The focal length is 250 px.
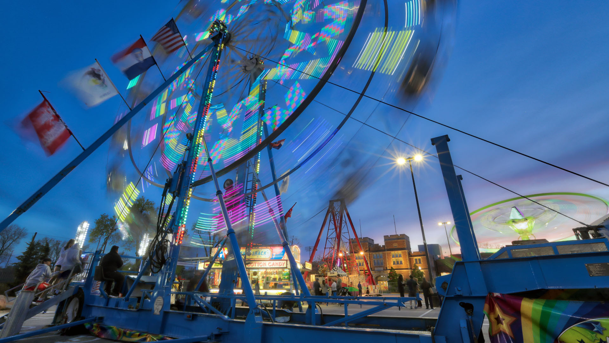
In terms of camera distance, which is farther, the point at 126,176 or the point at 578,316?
the point at 126,176

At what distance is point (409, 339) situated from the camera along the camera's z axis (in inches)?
107

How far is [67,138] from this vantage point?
580 cm

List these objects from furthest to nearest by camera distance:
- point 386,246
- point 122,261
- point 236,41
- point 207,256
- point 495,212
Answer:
point 386,246, point 495,212, point 207,256, point 236,41, point 122,261

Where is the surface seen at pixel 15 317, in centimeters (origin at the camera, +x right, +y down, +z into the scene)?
(-536, 270, 456)

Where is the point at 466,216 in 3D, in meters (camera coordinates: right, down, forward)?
(2.16, 0.61, 3.30)

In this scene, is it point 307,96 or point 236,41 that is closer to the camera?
point 307,96

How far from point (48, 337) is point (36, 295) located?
139 cm

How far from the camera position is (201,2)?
9688 mm

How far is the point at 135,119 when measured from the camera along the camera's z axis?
1027 cm

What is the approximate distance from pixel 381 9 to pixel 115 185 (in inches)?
453

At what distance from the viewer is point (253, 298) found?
3.95m

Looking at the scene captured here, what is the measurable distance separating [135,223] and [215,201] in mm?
4279

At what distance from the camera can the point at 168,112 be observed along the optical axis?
10.7m

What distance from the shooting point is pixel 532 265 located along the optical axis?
2.64 metres

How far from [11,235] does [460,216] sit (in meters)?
51.0

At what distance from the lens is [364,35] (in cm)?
573

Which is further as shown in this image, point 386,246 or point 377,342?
point 386,246

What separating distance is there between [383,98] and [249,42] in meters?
6.68

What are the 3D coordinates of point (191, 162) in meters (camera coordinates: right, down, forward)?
(-3.15, -0.25, 6.88)

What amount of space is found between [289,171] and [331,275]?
21790mm

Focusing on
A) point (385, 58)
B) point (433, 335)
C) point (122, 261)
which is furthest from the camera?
point (122, 261)

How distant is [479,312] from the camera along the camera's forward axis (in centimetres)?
281
